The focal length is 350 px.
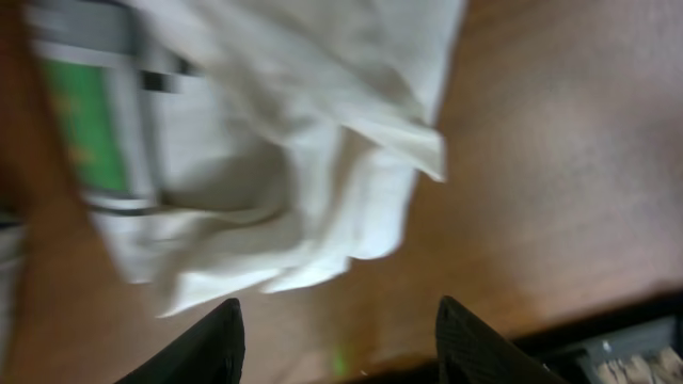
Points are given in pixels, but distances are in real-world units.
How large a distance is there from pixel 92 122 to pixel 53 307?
0.674 feet

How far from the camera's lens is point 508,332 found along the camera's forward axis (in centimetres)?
35.6

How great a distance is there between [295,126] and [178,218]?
10.2 cm

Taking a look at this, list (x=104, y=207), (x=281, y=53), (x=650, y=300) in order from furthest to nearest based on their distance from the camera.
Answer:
(x=650, y=300)
(x=104, y=207)
(x=281, y=53)

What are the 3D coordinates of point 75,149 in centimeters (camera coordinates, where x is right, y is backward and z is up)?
(-15.1, -19.3, 2.4)

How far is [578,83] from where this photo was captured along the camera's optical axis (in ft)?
0.619

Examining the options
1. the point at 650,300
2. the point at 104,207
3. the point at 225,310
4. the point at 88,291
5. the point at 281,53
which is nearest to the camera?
the point at 225,310

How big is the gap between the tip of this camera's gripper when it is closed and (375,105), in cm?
11.8

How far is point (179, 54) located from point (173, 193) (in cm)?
8.8

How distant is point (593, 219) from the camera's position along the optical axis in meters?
0.256

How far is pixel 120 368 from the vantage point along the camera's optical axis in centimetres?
35.6

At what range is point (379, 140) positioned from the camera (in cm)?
19.3

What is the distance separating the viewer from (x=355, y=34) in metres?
0.168

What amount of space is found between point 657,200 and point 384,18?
0.239 meters

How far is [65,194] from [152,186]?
0.202 ft

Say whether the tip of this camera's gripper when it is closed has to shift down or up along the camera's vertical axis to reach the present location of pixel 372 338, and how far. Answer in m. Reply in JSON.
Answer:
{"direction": "down", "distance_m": 0.113}

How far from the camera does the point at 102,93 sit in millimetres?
170

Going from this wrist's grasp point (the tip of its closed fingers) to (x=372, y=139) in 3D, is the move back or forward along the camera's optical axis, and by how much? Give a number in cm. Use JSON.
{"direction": "forward", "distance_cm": 9.8}

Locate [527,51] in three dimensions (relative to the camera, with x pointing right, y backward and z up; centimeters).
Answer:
(9.5, -17.7, 7.3)

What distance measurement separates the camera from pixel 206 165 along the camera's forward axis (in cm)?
20.7

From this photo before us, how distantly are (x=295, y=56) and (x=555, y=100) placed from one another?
0.481ft

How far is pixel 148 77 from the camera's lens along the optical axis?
0.171 metres

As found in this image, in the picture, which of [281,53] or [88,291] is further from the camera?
[88,291]

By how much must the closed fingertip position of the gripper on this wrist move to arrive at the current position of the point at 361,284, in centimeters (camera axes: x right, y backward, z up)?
(1.5, -19.4, -4.3)

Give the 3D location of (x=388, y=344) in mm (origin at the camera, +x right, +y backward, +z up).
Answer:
(46, -356, -156)

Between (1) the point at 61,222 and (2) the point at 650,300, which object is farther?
(2) the point at 650,300

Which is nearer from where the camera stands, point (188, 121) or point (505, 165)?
point (188, 121)
